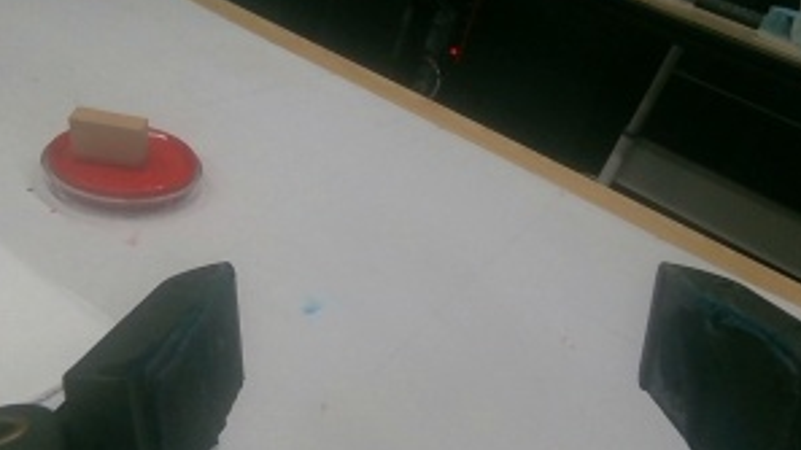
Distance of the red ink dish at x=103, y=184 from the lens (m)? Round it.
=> 0.29 m
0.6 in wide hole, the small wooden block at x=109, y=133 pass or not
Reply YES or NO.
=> NO
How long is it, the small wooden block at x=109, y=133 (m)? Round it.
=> 0.04 m
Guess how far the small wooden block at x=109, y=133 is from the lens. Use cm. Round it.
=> 30 cm
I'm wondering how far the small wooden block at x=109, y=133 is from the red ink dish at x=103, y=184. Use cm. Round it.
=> 3 cm
